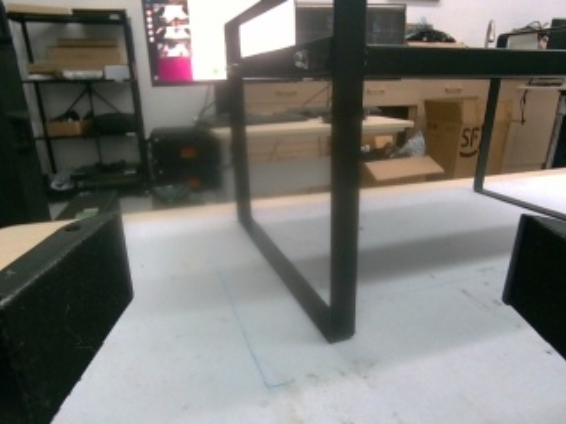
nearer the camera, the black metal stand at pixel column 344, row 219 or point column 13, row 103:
The black metal stand at pixel column 344, row 219.
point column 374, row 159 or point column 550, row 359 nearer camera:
Point column 550, row 359.
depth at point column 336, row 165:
175 mm.
